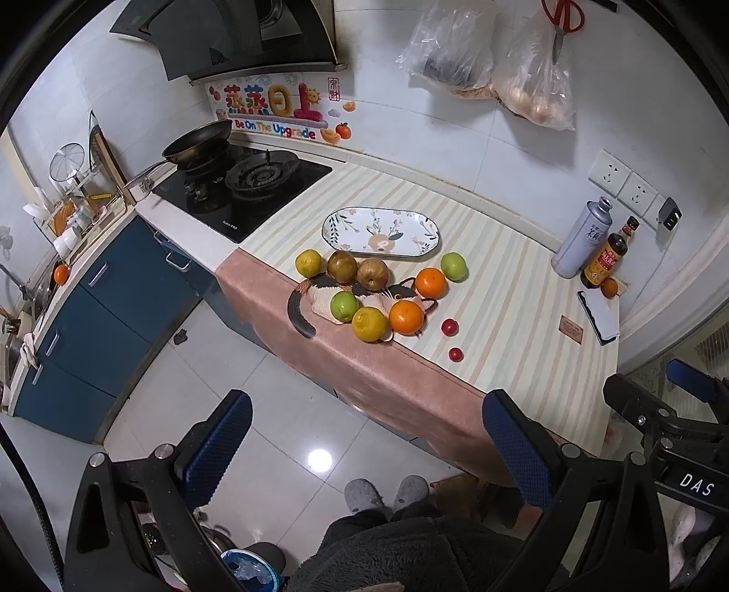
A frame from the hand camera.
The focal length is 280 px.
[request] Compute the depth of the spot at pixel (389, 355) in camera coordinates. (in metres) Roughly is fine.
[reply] That's 0.52m.
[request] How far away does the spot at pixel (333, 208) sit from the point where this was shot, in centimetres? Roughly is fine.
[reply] It's roughly 73cm from the lens.
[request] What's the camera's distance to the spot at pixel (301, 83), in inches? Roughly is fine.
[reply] The depth is 26in.
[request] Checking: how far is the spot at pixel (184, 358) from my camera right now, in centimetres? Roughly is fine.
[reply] Roughly 132cm from the viewpoint.
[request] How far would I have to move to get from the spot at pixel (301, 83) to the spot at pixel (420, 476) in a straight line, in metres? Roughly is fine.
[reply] Straight line: 1.58m.
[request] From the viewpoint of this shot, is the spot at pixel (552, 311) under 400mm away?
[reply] no
